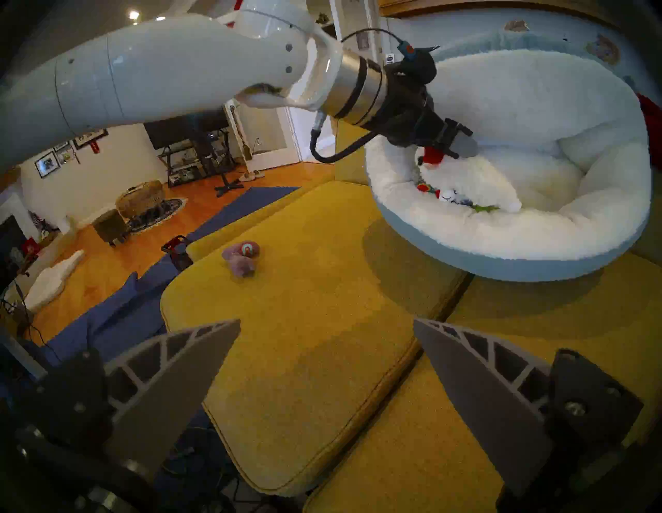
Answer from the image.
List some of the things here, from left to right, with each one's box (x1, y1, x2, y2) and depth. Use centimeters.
- blue blanket: [42, 187, 297, 365], 156.7 cm
- black television: [144, 108, 229, 149], 378.5 cm
- yellow sofa: [161, 152, 662, 513], 34.4 cm
- purple plush toy: [222, 241, 260, 277], 54.1 cm
- white plush toy: [415, 147, 522, 212], 33.1 cm

